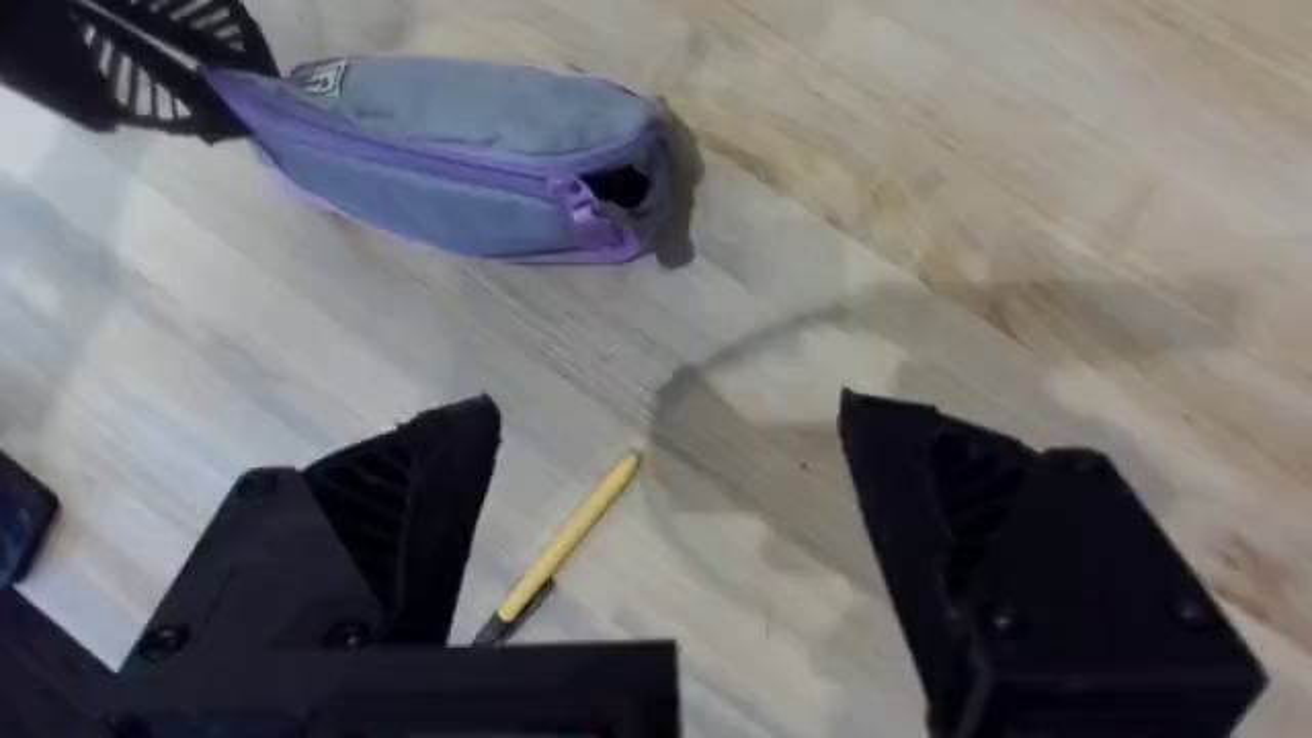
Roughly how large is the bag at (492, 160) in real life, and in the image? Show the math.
True size ≈ 17.8 cm
Edges: (250, 135), (668, 179)
Size in the image = √((668 - 250)² + (179 - 135)²) = 420 px
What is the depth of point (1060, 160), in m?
0.332
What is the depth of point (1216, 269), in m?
0.322
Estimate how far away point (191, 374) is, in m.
0.434
